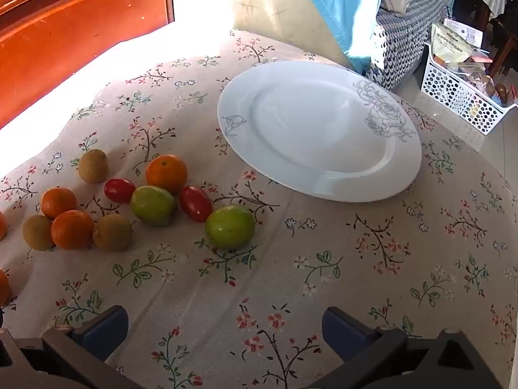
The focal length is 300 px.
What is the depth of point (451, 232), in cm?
21.6
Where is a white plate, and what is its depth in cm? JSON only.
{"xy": [322, 130], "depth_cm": 26.5}
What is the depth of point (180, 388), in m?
0.162
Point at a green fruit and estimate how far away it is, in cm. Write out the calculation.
Location: (229, 227)
Opposite edges: (205, 232), (254, 222)
Size in pixels = sqrt((254 - 205)**2 + (232 - 222)**2) = 50 px
Real size ~ 3.2 cm
Depth = focal length * real size / size in pixels = 300 * 3.2 / 50 = 19.2 cm
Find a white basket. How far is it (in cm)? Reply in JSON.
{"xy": [443, 87], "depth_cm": 82.2}
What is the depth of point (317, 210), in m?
0.227
